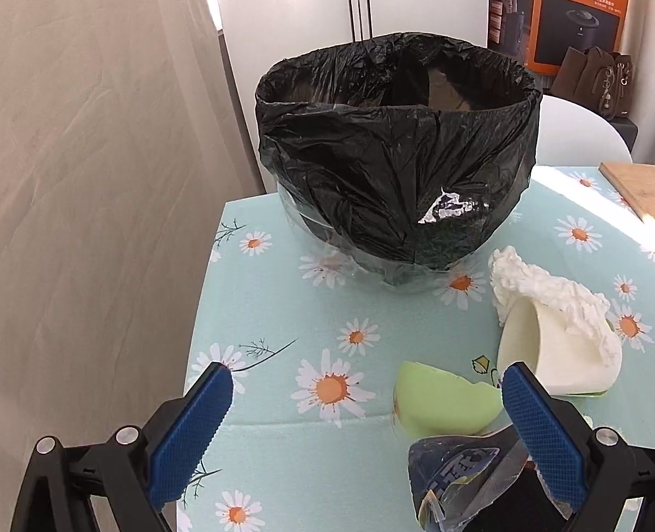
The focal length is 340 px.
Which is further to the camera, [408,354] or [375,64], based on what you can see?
[375,64]

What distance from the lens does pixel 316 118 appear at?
0.175 m

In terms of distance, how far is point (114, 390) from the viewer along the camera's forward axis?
409 mm

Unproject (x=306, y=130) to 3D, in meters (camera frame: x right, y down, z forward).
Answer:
(-0.014, -0.078, 0.183)

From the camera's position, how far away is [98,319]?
40.9 centimetres

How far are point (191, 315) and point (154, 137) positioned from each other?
0.397 meters

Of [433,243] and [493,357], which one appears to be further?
[493,357]

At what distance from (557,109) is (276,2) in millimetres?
992

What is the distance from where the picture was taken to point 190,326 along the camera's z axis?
70.1 cm

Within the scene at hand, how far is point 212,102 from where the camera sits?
3.072 ft

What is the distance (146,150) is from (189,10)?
0.534 m

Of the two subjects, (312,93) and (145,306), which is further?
(145,306)

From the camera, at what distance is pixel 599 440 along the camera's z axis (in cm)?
5.3

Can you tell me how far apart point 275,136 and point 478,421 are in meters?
0.202

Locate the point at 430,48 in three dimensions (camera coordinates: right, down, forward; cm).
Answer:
(10.6, -24.0, 29.8)

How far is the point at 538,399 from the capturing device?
0.077 metres

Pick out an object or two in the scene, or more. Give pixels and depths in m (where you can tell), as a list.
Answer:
- crumpled blue foil wrapper (454, 478): 0.140 m
- pale green shell (443, 408): 0.159 m
- orange box (574, 10)
- black bag (399, 146): 0.175 m

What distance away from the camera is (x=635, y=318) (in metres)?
0.235
